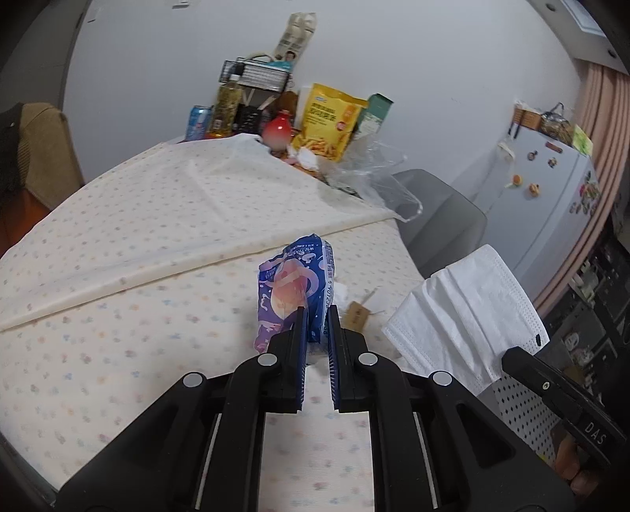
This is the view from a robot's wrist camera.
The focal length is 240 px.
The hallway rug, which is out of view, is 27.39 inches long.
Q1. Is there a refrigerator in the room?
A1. Yes, a light-colored refrigerator stands on the right side of the room.

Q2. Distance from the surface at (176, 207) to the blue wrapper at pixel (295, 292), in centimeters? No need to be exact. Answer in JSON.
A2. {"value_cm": 32}

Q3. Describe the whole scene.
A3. A black two-fingered gripper holds a blue and purple package over a table covered with a pale, patterned cloth. Another gripper on the right holds a white face mask. Behind them are a cluster of bottles and snack packages, a gray chair, a refrigerator and a pinkish curtain.

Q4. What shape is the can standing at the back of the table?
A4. Cylindrical

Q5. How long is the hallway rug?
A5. The hallway rug is 27.39 inches long.

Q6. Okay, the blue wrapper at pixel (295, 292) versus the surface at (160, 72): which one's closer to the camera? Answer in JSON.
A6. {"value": "blue wrapper at pixel (295, 292)"}

